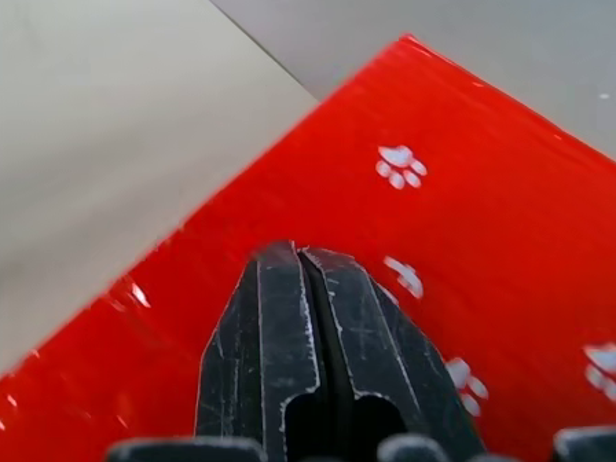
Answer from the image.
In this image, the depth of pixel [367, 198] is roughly 120 millimetres.
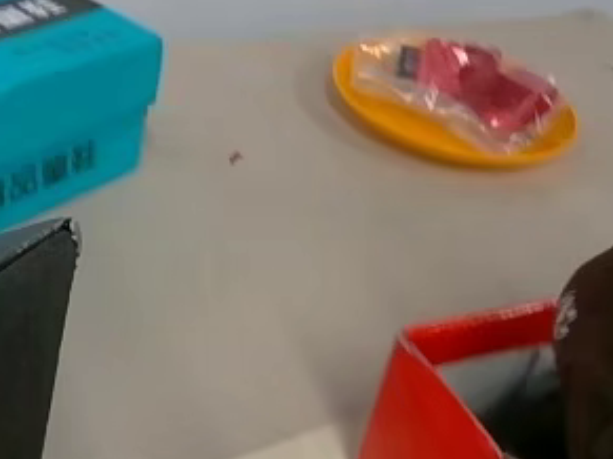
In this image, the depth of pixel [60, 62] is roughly 409 millimetres.
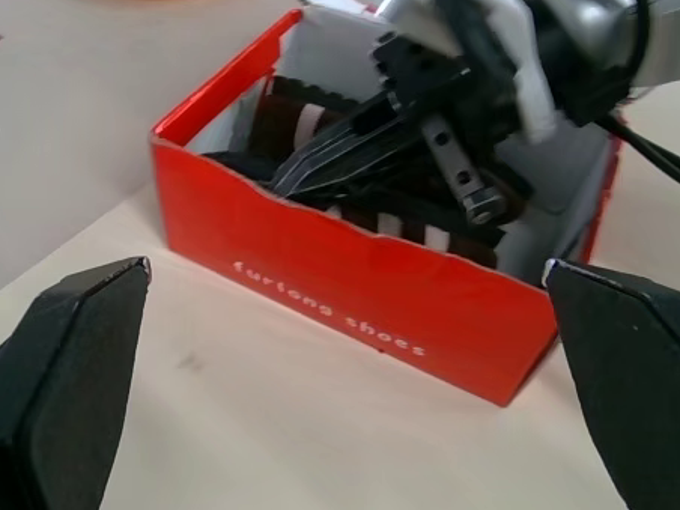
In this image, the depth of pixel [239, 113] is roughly 329 millimetres.
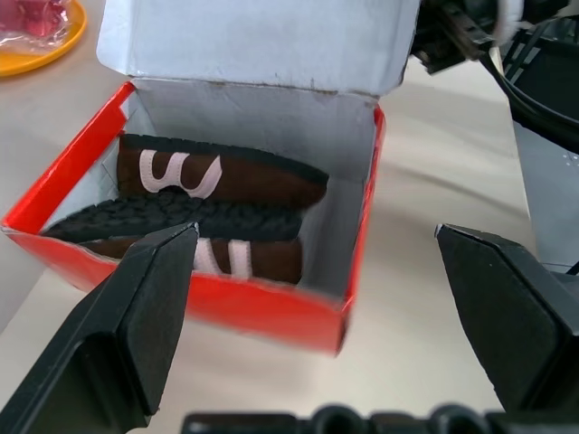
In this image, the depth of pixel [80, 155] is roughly 227 millimetres.
